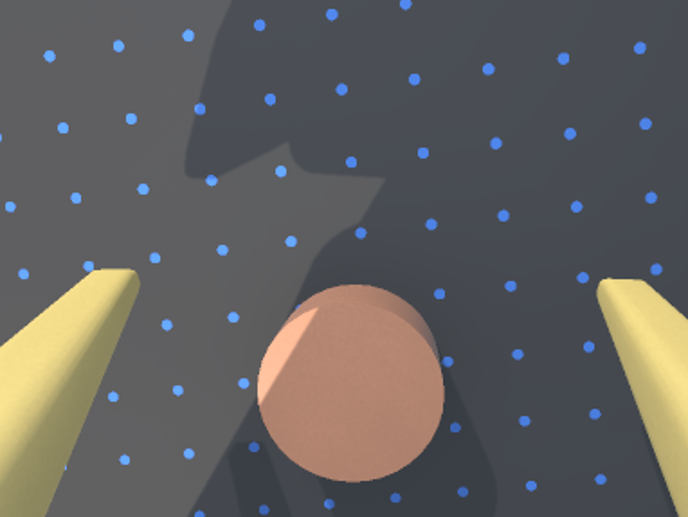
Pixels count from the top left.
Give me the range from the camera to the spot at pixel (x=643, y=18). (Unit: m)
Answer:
Roughly 0.122 m.
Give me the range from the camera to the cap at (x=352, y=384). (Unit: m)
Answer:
Roughly 0.123 m.
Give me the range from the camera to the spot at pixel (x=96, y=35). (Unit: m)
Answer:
Roughly 0.133 m.
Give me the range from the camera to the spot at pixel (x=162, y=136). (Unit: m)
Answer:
Roughly 0.135 m.
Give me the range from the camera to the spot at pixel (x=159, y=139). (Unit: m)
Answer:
Roughly 0.136 m.
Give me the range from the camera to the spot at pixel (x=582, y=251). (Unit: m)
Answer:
Roughly 0.131 m.
